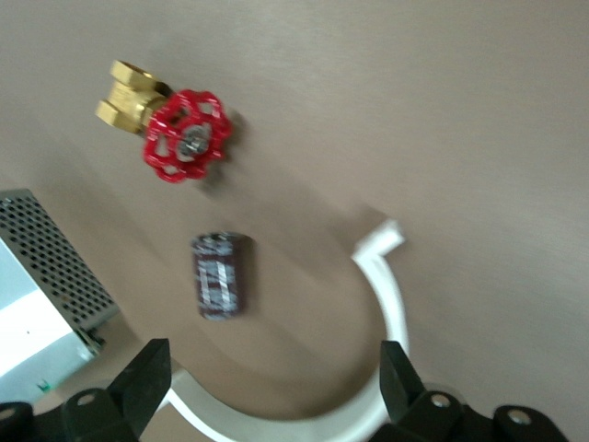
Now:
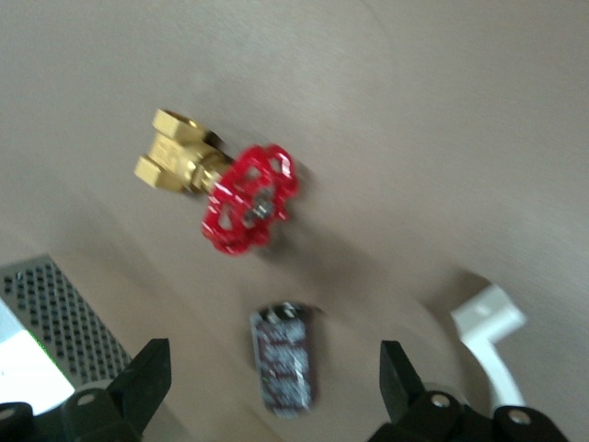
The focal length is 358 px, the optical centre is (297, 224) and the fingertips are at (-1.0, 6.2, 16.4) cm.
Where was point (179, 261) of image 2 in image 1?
[136, 195]
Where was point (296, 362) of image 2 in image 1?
[226, 278]
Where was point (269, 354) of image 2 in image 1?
[203, 269]
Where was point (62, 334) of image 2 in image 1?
[36, 252]
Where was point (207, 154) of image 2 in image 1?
[154, 98]
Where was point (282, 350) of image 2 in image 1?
[215, 268]
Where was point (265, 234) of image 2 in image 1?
[201, 168]
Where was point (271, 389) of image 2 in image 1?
[204, 297]
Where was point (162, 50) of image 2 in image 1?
[123, 10]
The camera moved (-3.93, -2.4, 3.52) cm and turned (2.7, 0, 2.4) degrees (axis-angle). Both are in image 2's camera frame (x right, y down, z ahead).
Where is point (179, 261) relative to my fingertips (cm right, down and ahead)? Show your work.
Match in image 1: (136, 195)
Lens distortion: small
Corrected for the turn = (136, 195) rotated by (-2.7, 0, -2.4) degrees = (136, 219)
Shift in x = 136 - 179 = -43 px
Pixels from centre = 136 - 297 = -161 px
Depth = (focal length × move right - pixels from centre × move ahead) / shift = (358 × (-3.93) - (-161) × 3.52) / (-43) = (-1406.94 - (-566.72)) / (-43) = -840.22 / (-43) = 19.5 cm
Right of the camera = (x - centre x) × depth / focal length = (179 - 297) × 19.5 / 358 = -6.4 cm
Down from the camera = (y - centre y) × depth / focal length = (261 - 224) × 19.5 / 358 = 2.0 cm
From the fingertips = (right, down, depth) - fingertips = (-6.4, 2.0, 19.5) - (-1.0, 6.2, 16.4) = (-5.4, -4.2, 3.1) cm
Between the fingers? no
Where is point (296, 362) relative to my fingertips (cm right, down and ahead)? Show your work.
Match in image 1: (226, 278)
Lens distortion: small
Corrected for the turn = (226, 278) rotated by (-2.7, 0, -2.4) degrees = (228, 298)
Shift in x = 228 - 296 = -68 px
Pixels from centre = 228 - 297 = -69 px
Depth = (focal length × move right - pixels from centre × move ahead) / shift = (358 × (-3.93) - (-69) × 3.52) / (-68) = (-1406.94 - (-242.88)) / (-68) = -1164.06 / (-68) = 17.1 cm
Right of the camera = (x - centre x) × depth / focal length = (296 - 297) × 17.1 / 358 = 0.0 cm
Down from the camera = (y - centre y) × depth / focal length = (362 - 224) × 17.1 / 358 = 6.6 cm
From the fingertips = (right, down, depth) - fingertips = (0.0, 6.6, 17.1) - (-1.0, 6.2, 16.4) = (1.0, 0.4, 0.7) cm
Between the fingers? maybe
